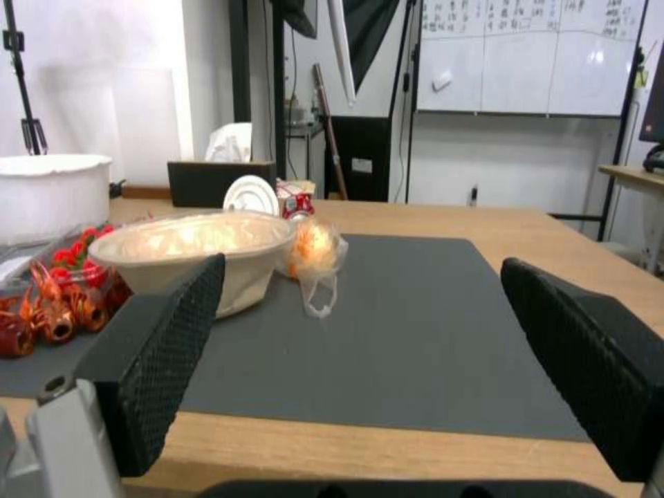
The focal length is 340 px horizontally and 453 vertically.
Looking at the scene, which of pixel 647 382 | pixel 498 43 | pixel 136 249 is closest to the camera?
pixel 647 382

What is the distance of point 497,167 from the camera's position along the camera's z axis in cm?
287.5

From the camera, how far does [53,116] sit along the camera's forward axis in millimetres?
839

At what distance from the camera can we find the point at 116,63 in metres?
0.797

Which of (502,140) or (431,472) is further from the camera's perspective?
(502,140)

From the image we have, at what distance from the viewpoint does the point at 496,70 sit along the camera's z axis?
236.8 cm

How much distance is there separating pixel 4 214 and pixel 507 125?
10.106 feet

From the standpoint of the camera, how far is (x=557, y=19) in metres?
2.257

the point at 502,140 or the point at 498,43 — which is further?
the point at 502,140

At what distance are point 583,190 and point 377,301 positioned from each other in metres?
3.276

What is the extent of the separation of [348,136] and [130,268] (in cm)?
257.7

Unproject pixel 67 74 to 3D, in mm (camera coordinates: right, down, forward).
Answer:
(-653, -325, 812)

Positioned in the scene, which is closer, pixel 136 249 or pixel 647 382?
pixel 647 382

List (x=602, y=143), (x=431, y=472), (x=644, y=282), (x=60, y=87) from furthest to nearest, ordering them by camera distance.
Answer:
(x=602, y=143), (x=60, y=87), (x=644, y=282), (x=431, y=472)

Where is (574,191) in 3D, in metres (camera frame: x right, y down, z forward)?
(2.073, -0.391, 2.884)

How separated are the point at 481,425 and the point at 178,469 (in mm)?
208

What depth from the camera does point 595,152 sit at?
9.130 ft

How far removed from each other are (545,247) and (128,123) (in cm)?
90.1

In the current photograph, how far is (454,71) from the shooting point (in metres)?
2.398

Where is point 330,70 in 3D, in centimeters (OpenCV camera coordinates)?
(-2.7, -108.5, 267.6)

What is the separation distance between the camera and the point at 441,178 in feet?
9.596

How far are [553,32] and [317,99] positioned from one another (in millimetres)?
1709

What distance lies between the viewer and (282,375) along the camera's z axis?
285 mm
